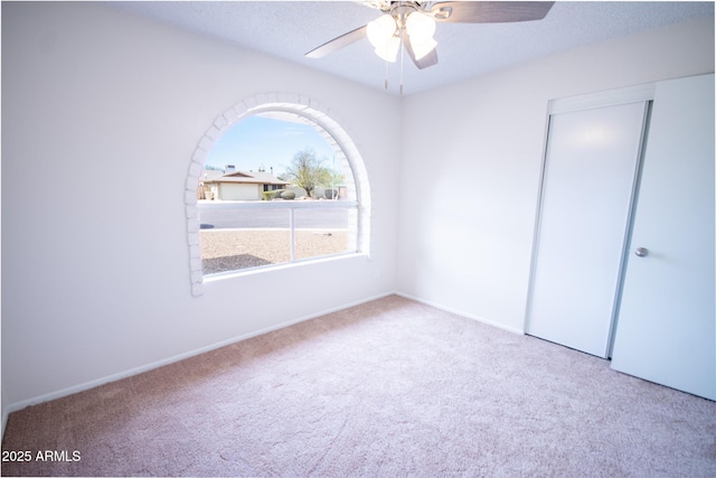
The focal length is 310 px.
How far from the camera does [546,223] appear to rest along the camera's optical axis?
2.74m

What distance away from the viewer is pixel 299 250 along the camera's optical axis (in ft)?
10.8

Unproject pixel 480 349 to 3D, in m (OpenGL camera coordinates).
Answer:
(1.05, -0.95, -2.65)

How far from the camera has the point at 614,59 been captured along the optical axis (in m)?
2.29

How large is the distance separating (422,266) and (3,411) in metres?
3.46

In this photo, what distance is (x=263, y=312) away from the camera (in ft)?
9.33

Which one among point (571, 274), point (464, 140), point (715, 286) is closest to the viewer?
point (715, 286)

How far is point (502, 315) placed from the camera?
3.06 m

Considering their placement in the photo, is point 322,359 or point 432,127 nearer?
point 322,359

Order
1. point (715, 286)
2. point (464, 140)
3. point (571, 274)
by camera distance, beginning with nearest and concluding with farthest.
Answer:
point (715, 286) → point (571, 274) → point (464, 140)

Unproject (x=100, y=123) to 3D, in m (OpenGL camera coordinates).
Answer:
(-1.61, 0.72, -1.93)

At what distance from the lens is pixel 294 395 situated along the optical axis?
203 cm

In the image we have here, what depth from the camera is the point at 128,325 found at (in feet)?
7.06

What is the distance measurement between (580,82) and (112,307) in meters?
3.83

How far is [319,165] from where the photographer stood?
135 inches

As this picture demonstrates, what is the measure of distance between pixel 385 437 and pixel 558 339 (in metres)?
1.96

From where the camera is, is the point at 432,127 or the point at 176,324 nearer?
the point at 176,324

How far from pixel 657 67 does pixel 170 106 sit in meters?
3.40

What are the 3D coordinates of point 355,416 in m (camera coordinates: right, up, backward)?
(-0.02, -1.07, -1.85)

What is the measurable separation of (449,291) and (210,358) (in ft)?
8.03

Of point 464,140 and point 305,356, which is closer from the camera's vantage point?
point 305,356

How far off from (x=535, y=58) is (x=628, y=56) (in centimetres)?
63

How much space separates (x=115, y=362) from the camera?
213cm
